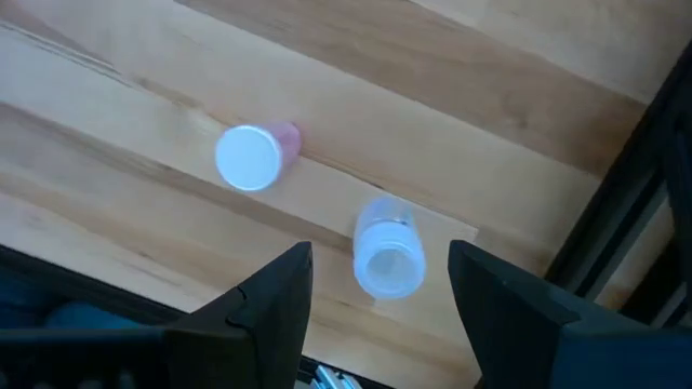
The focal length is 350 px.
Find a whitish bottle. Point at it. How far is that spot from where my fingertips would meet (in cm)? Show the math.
Where the fingertips would meet: at (387, 255), depth ≈ 10.9 cm
Whitish bottle: at (388, 254), depth ≈ 15.0 cm
Ahead = object depth − fingertip depth = 15.0 − 10.9 = 4.1 cm
Right of the fingertips ≈ 0.5 cm
Down from the fingertips ≈ 0.7 cm
Distance = √(ahead² + right² + down²) = √(4.1² + 0.5² + 0.7²) = 4.2 cm
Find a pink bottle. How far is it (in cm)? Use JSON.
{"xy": [256, 157], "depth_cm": 14.2}
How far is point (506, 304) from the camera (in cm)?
7.4
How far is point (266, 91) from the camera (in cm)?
19.5
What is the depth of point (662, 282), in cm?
20.8
